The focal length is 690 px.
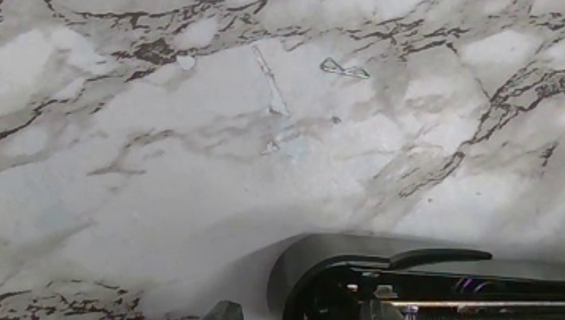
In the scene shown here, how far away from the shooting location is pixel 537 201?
0.634 feet

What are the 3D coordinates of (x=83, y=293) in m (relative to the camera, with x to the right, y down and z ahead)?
(-0.044, 0.030, 0.155)

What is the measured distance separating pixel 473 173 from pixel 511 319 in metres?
0.040

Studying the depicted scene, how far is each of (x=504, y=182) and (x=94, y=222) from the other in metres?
0.109

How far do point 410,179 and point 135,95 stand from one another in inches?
2.85

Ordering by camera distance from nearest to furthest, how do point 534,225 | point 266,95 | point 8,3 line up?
point 8,3
point 266,95
point 534,225

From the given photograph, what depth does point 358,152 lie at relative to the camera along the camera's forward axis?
0.560 feet

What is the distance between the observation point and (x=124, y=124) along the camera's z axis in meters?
0.151

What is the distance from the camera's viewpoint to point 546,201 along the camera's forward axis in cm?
19.5

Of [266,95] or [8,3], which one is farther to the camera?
[266,95]

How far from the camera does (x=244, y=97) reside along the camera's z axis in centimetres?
15.8

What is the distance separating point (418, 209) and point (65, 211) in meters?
0.088

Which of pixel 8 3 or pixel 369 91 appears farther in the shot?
pixel 369 91

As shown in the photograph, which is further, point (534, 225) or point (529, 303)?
point (534, 225)

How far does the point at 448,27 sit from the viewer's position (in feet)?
0.565

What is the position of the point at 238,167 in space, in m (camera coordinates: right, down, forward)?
(-0.010, 0.002, 0.161)

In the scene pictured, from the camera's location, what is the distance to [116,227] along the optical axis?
154 mm

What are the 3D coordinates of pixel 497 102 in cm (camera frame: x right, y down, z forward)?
(5.8, -1.5, 18.2)

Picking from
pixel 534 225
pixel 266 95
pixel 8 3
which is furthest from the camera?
pixel 534 225

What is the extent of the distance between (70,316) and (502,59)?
4.90 inches

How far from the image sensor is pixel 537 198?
0.634ft

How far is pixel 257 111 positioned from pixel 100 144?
0.035 meters

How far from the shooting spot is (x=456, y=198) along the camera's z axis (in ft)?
0.602
